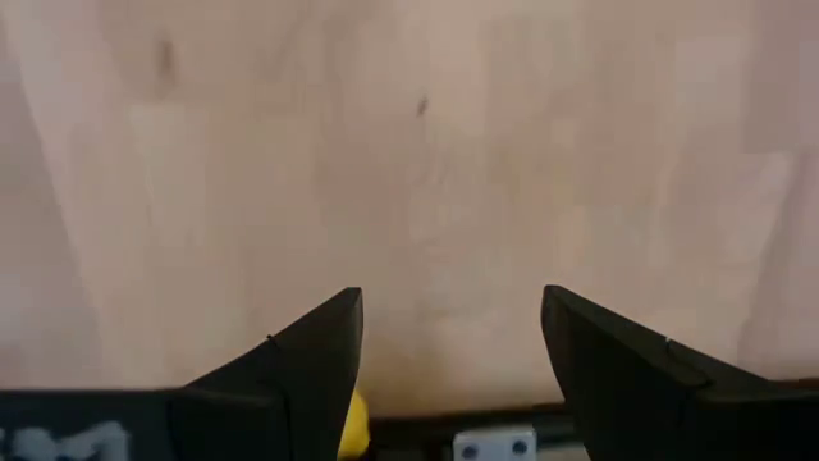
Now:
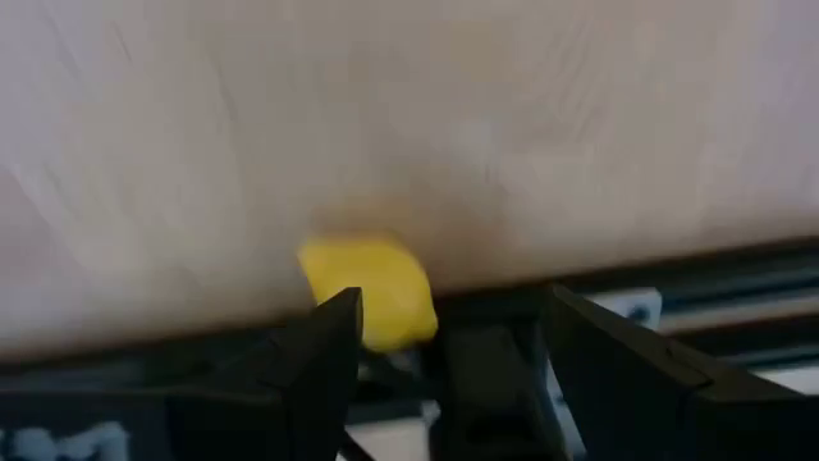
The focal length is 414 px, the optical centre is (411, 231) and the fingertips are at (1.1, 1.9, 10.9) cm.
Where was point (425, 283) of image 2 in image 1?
[365, 411]
